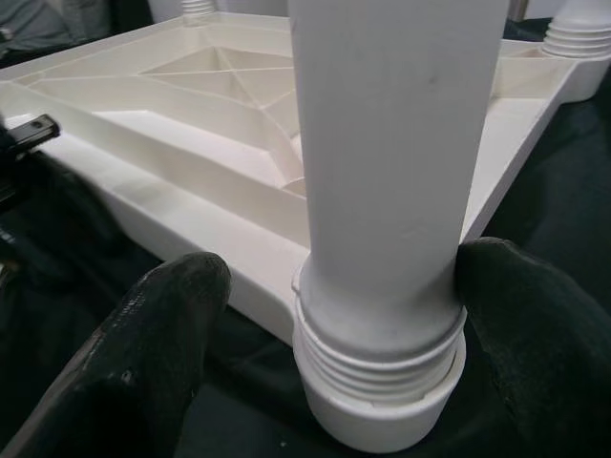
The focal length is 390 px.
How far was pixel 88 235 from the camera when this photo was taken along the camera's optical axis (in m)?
0.209

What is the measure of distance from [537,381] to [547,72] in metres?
0.282

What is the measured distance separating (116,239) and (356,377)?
0.512 ft

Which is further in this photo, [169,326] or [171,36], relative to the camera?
[171,36]

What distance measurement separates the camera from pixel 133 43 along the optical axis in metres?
0.405

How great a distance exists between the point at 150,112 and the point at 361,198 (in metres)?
0.316

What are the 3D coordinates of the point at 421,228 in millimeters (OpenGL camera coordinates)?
(23, -1, -77)

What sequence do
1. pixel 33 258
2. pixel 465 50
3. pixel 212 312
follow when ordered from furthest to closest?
pixel 33 258 → pixel 212 312 → pixel 465 50

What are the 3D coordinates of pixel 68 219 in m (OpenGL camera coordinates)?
(-0.131, 0.002, -0.212)

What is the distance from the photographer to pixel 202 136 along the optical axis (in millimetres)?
294

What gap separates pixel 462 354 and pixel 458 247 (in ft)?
0.120

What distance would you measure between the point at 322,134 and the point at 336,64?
0.043ft

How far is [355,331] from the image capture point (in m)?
0.093

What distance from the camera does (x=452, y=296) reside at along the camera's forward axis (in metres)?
0.093

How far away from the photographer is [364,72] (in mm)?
63

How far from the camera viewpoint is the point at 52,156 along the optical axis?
21.7 centimetres

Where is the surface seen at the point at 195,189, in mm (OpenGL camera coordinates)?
(-65, 20, -227)

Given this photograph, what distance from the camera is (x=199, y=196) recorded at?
0.742ft

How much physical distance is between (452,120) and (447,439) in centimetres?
9.9

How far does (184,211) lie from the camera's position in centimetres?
21.7

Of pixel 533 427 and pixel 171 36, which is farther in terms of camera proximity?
pixel 171 36

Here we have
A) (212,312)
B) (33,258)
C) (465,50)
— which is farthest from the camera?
(33,258)

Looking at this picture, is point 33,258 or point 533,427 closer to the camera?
point 533,427
